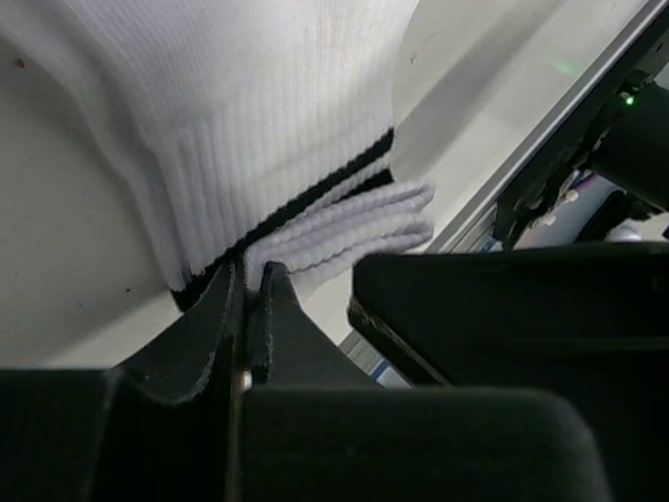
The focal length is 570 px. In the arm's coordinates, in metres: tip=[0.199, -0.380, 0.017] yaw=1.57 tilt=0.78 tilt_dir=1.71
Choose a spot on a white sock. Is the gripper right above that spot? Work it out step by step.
White sock: at (254, 28)
Where the gripper would land: (232, 248)
Error right in the picture ≈ 0.006 m
Error up in the picture ≈ 0.065 m
Picture right, in the arm's axes = (cos(yaw), sin(yaw)) = (cos(1.57), sin(1.57)) = (0.001, 1.000)
Picture up, in the arm's axes = (-sin(yaw), cos(yaw)) = (-1.000, 0.001)
Move = error right × picture right + error up × picture up = 0.006 × (0.001, 1.000) + 0.065 × (-1.000, 0.001) = (-0.065, 0.006) m
New position = tip + move = (0.199, -0.380) + (-0.065, 0.006) = (0.134, -0.374) m
Distance to move = √((-0.065)² + 0.006²) = 0.065 m
Lined up (within 0.02 m)? 0.065 ≥ 0.02, so no
